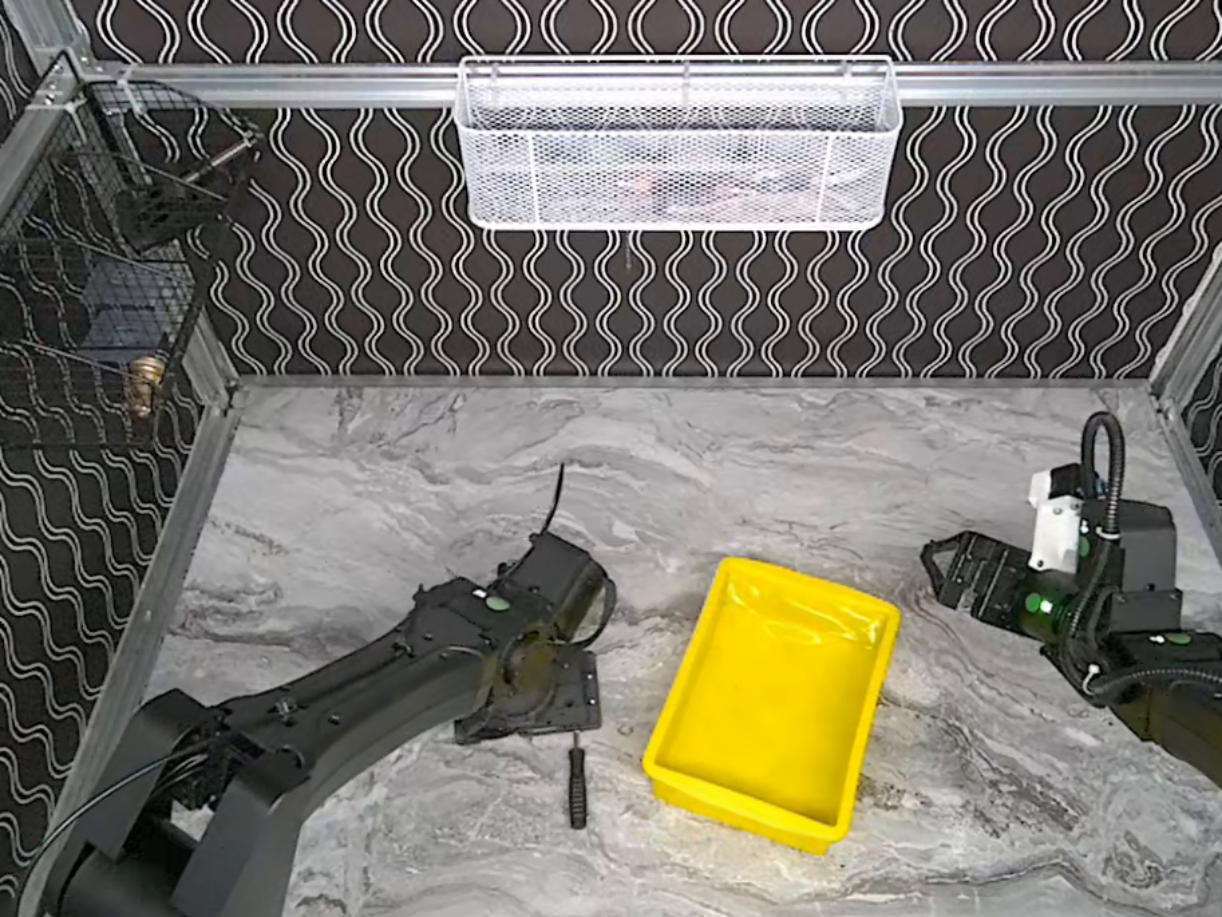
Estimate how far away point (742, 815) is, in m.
0.830
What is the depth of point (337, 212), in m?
1.095
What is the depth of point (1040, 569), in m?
0.806
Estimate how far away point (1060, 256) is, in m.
1.131
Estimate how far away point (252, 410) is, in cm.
121.0
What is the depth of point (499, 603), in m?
0.665
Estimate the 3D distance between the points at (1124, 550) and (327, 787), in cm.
53.4
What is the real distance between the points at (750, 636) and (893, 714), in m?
0.156
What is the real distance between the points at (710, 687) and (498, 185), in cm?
51.0
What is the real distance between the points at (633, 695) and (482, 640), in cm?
37.7
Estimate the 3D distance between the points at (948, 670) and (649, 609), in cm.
30.3
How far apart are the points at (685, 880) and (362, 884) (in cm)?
27.8
